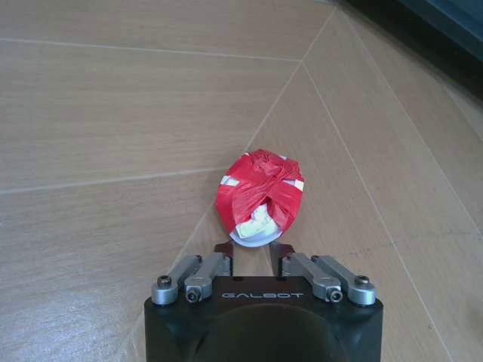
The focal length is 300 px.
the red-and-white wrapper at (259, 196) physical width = 6.1 cm
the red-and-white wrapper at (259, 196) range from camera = 21.6 cm
